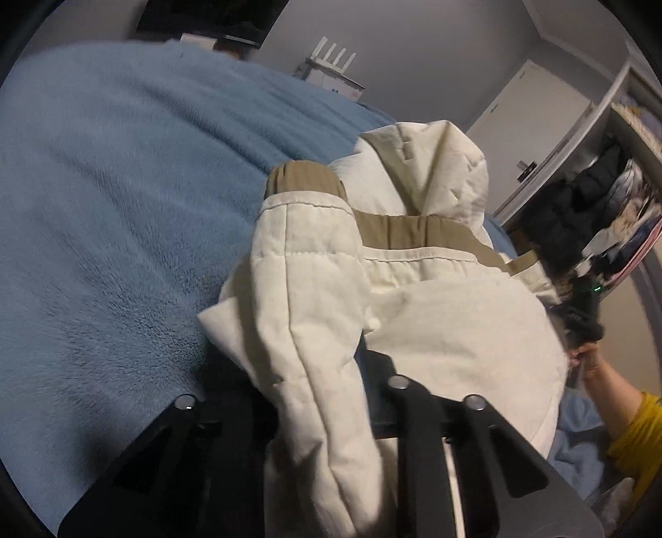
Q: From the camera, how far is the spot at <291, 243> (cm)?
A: 8.8 cm.
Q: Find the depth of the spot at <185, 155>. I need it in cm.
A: 19.5 cm.
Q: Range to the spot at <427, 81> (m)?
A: 1.524 m.
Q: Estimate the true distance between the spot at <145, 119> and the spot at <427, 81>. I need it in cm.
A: 214.2 cm.
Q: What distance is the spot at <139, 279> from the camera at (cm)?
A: 12.2 cm.
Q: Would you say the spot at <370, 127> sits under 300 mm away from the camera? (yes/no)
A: No.
